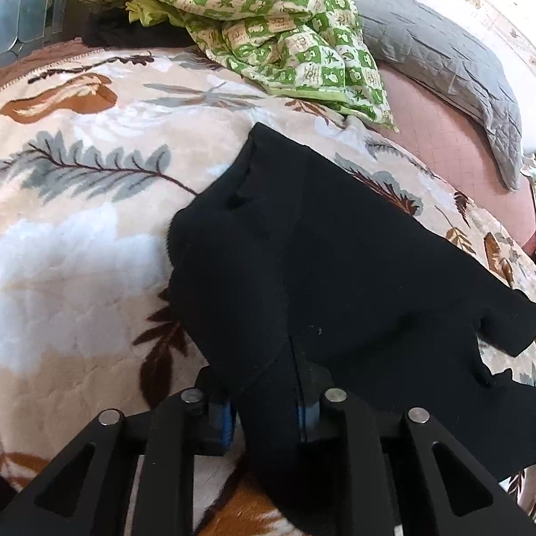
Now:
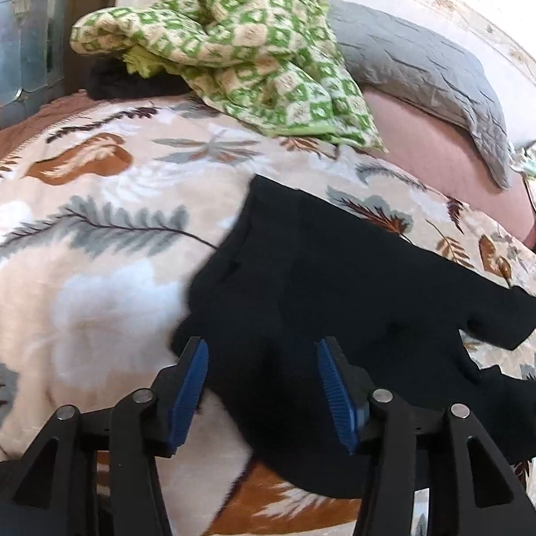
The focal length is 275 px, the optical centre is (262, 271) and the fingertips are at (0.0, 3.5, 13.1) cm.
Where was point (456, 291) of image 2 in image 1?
[468, 285]
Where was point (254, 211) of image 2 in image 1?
[252, 159]
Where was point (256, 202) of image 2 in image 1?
[255, 150]
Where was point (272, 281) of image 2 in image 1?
[269, 242]
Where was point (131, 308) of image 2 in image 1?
[81, 265]
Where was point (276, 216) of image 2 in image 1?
[277, 170]
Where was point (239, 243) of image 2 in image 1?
[232, 192]
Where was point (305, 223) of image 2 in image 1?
[310, 183]
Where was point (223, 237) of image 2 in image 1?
[211, 185]
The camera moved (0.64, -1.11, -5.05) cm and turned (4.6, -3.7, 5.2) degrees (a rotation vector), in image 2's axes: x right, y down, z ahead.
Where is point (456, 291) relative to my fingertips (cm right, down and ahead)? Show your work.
Match in image 1: (468, 285)
Lens distortion: too large to triangulate
Estimated depth: about 25.4 cm
Right of the camera: about 21.9 cm
Down from the camera: about 2.3 cm
From the fingertips = (right, down, depth) - fingertips = (21.9, 2.3, 25.4) - (0.0, 3.5, 13.1) = (21.9, -1.2, 12.3) cm
Between the fingers? no
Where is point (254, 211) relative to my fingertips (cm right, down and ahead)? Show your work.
Match in image 1: (252, 159)
Lens distortion: too large to triangulate
Estimated depth: about 25.3 cm
Right of the camera = (x - centre x) * depth / focal length = (254 - 262) * 25.3 / 275 = -0.7 cm
Down from the camera = (y - centre y) * depth / focal length = (211 - 271) * 25.3 / 275 = -5.5 cm
From the fingertips = (right, down, depth) - fingertips = (-0.7, -5.5, 25.3) - (0.0, 3.5, 13.1) = (-0.7, -9.0, 12.2) cm
Between the fingers? no
